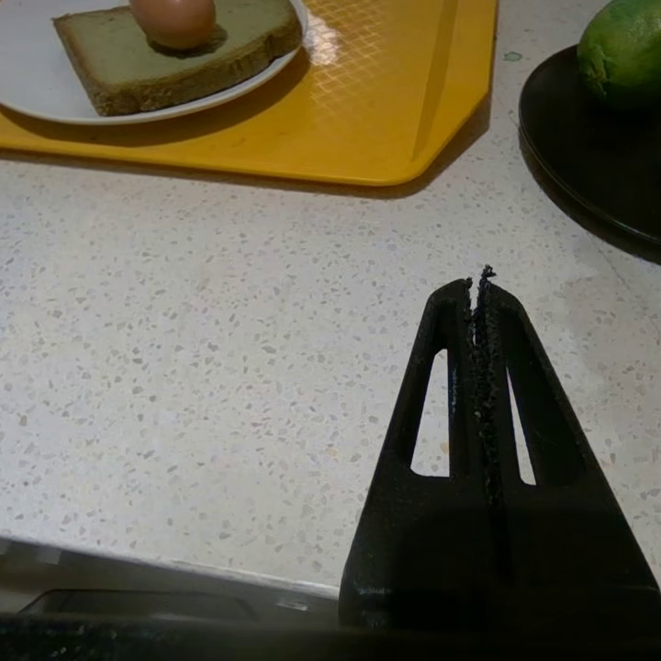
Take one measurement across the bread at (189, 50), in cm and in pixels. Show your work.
Physical size ≈ 12.9 cm
Endpoints: (73, 68), (301, 33)
Size in the image = √((301 - 73)² + (68 - 33)²) = 231 px
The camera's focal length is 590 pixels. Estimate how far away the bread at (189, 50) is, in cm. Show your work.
Depth = focal length · physical size / size in the image = 590 · 12.9 / 231 = 32.9 cm
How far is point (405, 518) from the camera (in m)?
0.08
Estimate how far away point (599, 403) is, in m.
0.24
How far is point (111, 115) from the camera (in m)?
0.32
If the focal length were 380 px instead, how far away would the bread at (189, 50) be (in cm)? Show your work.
Depth = focal length · physical size / size in the image = 380 · 12.9 / 231 = 21.2 cm
